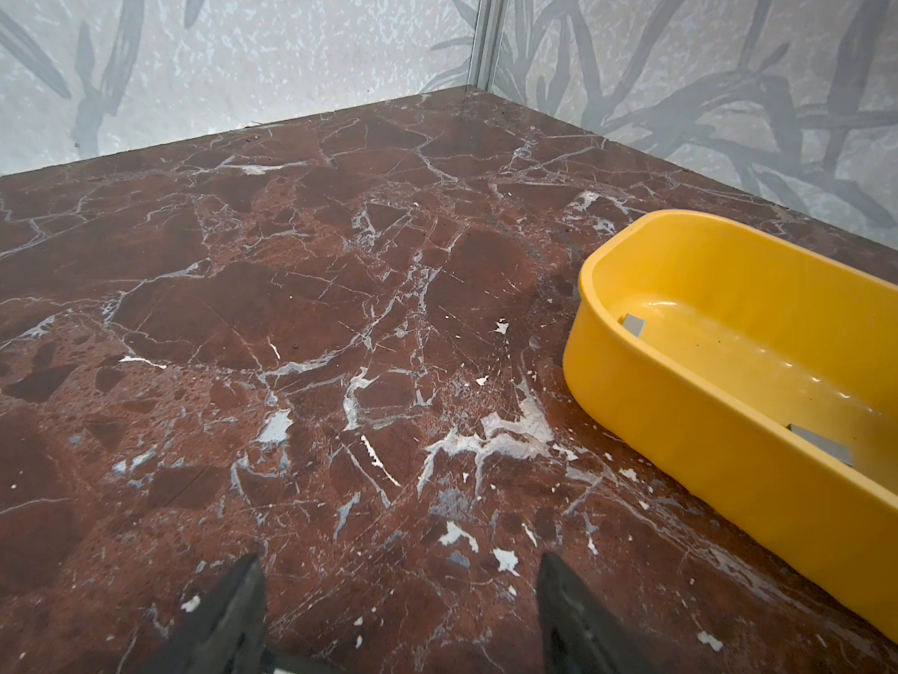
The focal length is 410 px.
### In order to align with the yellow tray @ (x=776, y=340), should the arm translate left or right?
Right.

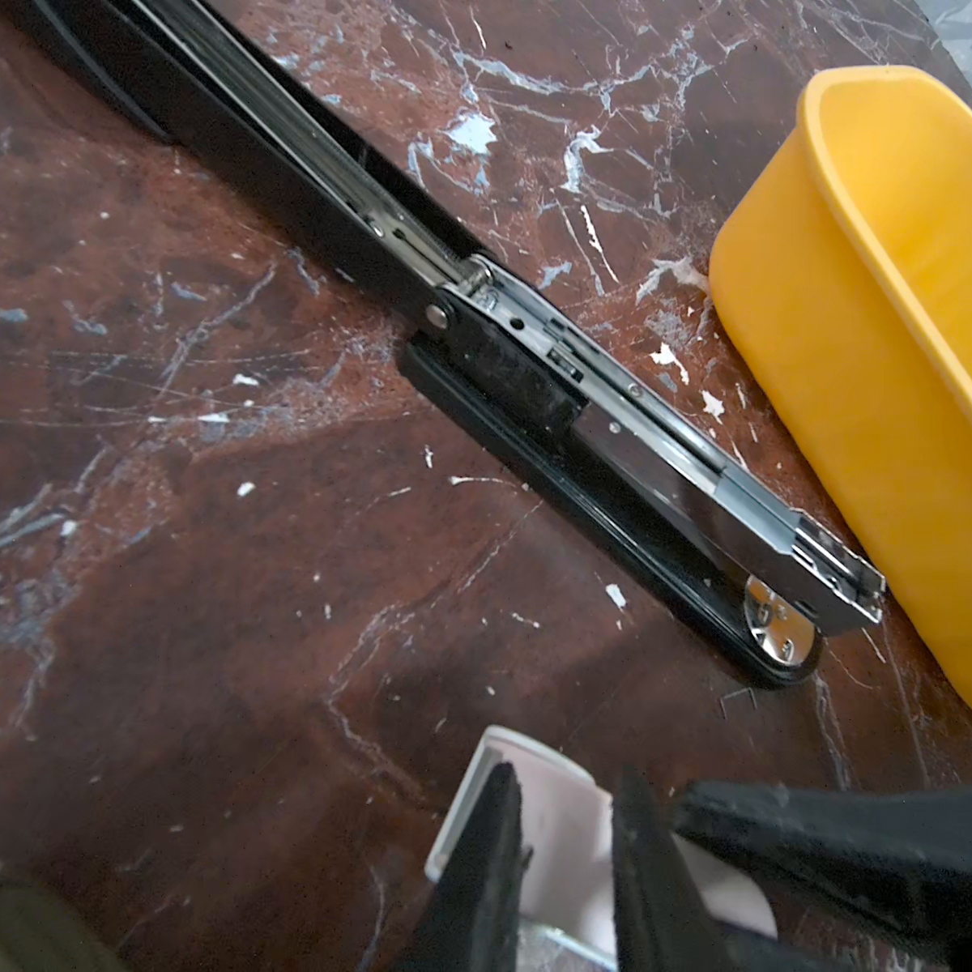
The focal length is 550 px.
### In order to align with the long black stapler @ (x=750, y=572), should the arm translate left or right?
Right.

